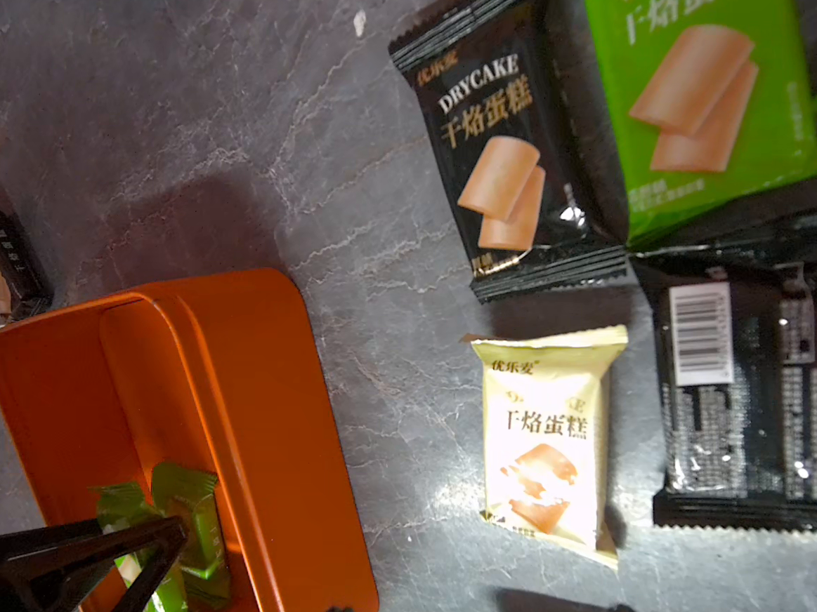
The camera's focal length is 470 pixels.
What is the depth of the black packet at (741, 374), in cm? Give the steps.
Physical size ≈ 8.3 cm
Edges: (739, 527), (743, 229)
Size in the image = sqrt((743 - 739)^2 + (527 - 229)^2) = 298 px
Distance = focal length * physical size / size in the image = 470 * 8.3 / 298 = 13.1 cm
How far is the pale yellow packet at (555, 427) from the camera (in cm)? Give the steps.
Physical size ≈ 7.2 cm
Edges: (548, 337), (565, 546)
Size in the image = sqrt((565 - 548)^2 + (546 - 337)^2) = 210 px
Distance = focal length * physical size / size in the image = 470 * 7.2 / 210 = 16.1 cm
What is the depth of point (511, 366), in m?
0.163
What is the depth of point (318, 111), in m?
0.189
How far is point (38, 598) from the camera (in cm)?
19.5
